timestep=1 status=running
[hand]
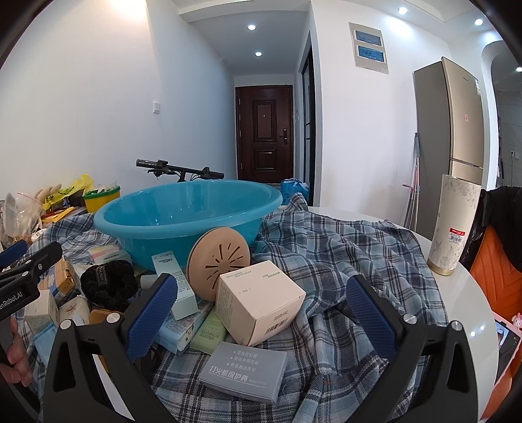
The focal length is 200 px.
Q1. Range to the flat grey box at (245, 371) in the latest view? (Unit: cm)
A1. Roughly 12.3 centimetres.

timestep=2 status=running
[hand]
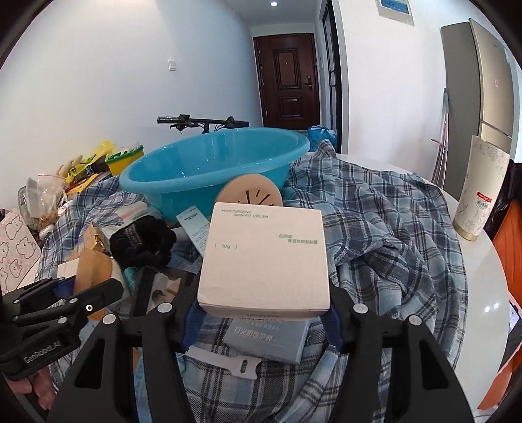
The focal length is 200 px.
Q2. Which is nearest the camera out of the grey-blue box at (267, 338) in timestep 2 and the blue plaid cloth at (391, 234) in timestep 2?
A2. I'd say the grey-blue box.

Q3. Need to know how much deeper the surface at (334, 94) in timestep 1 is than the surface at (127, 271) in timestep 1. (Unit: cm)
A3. Roughly 112.9 centimetres.

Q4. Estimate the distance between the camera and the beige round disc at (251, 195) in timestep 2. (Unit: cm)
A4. Maybe 20.1 centimetres.

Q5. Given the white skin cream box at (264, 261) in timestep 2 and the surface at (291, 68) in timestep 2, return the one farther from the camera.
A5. That's the surface at (291, 68) in timestep 2.

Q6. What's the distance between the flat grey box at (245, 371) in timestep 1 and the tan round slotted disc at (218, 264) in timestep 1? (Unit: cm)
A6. 10.9 centimetres

